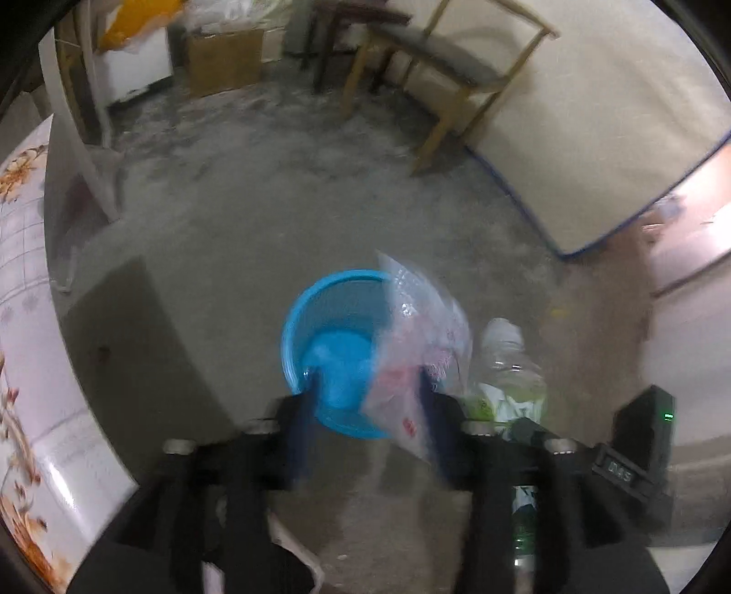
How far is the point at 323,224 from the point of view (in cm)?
69.8

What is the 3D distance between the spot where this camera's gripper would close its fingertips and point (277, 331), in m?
0.49

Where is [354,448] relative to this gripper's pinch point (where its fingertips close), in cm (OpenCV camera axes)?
(-2.4, 26.4, 41.9)

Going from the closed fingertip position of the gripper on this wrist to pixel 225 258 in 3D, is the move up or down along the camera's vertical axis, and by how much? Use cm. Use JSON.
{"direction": "up", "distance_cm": 15.2}

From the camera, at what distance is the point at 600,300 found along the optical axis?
3.334ft

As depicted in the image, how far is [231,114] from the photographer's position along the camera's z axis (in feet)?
2.44

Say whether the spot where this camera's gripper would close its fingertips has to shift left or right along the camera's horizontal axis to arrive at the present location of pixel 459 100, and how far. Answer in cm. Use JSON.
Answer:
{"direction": "right", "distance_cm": 23.8}

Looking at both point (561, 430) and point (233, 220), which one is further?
point (561, 430)

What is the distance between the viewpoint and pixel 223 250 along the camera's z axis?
601mm

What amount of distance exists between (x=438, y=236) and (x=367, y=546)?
33.56 inches

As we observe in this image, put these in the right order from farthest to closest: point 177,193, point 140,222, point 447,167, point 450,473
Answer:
1. point 447,167
2. point 177,193
3. point 140,222
4. point 450,473

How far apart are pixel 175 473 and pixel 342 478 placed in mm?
555

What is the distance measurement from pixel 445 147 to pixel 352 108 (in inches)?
15.93

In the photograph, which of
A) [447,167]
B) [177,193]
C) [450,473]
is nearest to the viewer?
[450,473]

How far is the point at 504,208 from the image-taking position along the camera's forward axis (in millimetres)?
953

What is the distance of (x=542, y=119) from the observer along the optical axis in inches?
27.56

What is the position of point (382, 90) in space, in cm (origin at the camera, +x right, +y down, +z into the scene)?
(7.9, -101.3, 101.8)

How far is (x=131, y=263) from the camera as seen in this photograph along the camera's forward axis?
0.52 metres

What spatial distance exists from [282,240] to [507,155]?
92.9 cm

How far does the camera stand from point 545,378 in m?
0.76

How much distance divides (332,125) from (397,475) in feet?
3.55

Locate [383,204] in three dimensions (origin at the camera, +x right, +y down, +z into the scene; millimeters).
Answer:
(51, -302, 776)

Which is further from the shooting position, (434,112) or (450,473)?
(434,112)

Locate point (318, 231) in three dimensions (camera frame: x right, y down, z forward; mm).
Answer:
(-119, -193, 688)

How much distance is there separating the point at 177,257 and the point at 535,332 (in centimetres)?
105.7

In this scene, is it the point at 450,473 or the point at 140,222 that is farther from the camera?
the point at 140,222

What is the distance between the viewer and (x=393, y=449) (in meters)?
0.57
